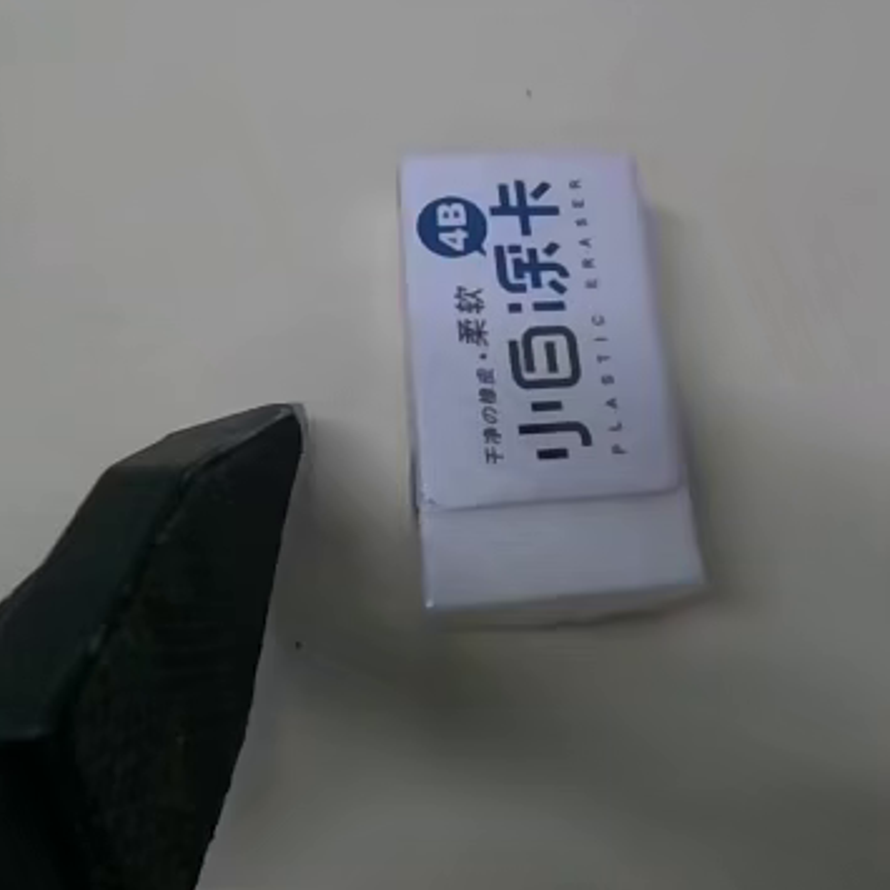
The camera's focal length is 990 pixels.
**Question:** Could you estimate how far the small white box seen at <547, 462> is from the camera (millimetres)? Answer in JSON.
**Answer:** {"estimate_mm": 100}

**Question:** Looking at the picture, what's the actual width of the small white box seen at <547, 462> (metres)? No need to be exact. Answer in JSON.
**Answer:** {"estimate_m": 0.03}

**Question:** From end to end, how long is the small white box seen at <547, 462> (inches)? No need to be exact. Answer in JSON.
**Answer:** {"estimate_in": 2}

